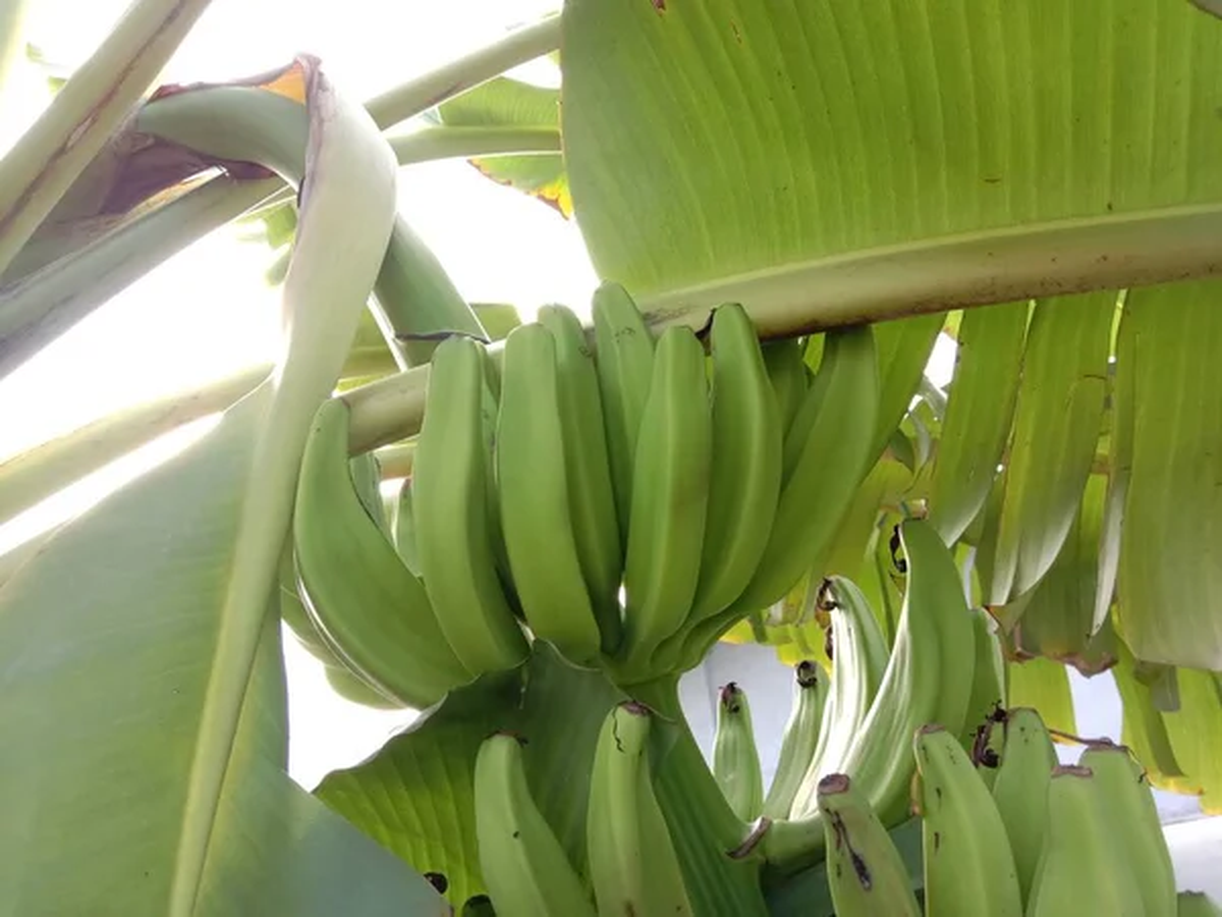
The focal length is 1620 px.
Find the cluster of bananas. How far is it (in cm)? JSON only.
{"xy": [583, 500], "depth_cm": 77.5}
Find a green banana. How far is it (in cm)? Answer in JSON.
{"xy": [587, 469], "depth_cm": 78.3}
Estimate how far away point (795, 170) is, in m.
0.883
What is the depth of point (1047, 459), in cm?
95.8
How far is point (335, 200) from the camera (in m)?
0.825
